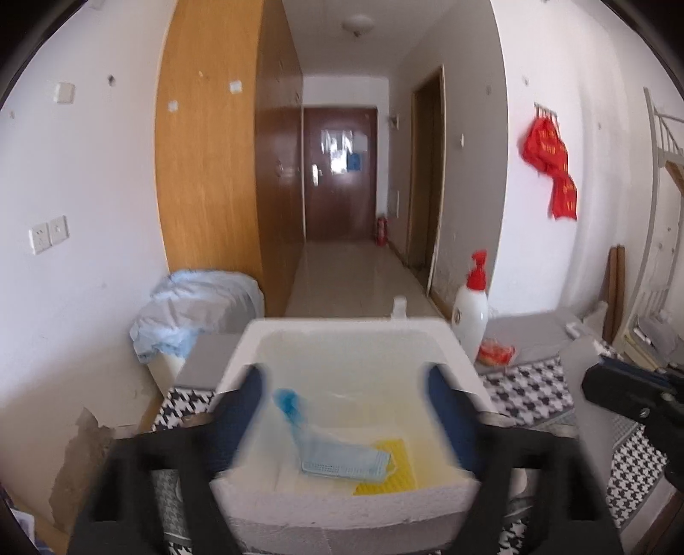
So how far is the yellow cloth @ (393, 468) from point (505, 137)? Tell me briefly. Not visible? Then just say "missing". The yellow cloth @ (393, 468) and point (505, 137) sit about 1.48 m from each other.
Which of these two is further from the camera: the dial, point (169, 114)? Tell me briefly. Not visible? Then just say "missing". missing
